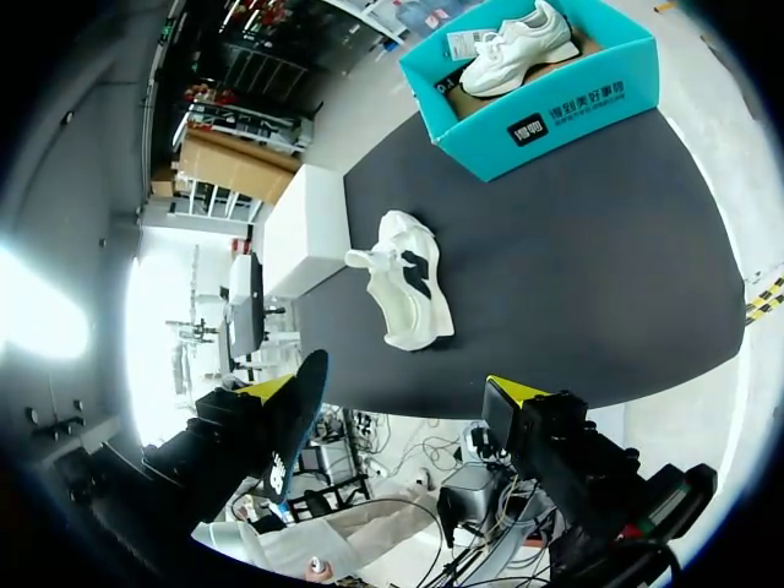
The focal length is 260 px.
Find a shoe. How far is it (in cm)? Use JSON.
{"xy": [401, 262], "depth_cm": 45.5}
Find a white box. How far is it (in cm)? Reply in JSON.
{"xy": [306, 229], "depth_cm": 61.6}
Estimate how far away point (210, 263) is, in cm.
369.9
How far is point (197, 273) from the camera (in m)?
3.440
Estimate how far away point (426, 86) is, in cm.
41.5
